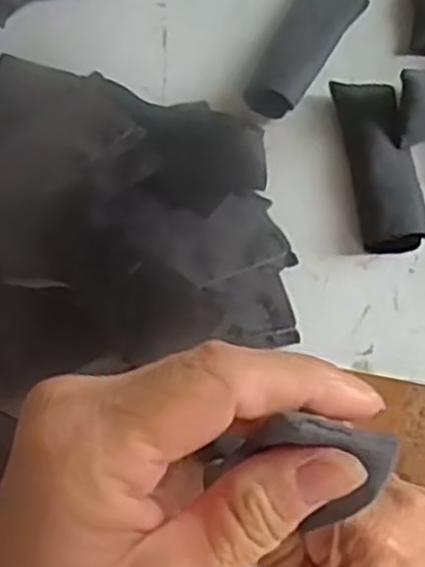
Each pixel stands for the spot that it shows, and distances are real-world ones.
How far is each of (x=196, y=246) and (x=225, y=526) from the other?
25.8 centimetres

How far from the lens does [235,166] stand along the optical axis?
45.2 cm

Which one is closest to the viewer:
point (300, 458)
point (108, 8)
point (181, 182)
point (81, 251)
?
point (300, 458)

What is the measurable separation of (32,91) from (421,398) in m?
0.28

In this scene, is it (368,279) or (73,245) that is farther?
(368,279)

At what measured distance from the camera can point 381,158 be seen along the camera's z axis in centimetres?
45.3

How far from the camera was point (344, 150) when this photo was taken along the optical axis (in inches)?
18.64

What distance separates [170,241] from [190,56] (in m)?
0.14

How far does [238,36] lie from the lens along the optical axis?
50.3 centimetres

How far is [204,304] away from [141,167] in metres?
0.09

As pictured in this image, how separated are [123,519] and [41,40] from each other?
383mm

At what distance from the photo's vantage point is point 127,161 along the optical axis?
442mm

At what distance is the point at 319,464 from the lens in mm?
178

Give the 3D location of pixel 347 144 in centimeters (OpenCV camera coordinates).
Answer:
(7.9, -8.2, 47.3)

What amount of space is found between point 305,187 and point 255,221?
4.4cm

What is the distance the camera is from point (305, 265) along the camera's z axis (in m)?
0.45

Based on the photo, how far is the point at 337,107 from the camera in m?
0.48

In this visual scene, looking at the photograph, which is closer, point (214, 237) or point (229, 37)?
point (214, 237)

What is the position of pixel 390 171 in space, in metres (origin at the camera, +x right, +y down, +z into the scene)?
(0.100, -0.063, 0.451)

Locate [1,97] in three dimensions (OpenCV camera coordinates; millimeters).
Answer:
(-123, -108, 465)

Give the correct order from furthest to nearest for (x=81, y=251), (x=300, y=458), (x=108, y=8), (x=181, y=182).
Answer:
(x=108, y=8) → (x=181, y=182) → (x=81, y=251) → (x=300, y=458)

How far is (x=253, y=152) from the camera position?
0.46 metres

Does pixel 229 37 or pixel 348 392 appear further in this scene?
pixel 229 37
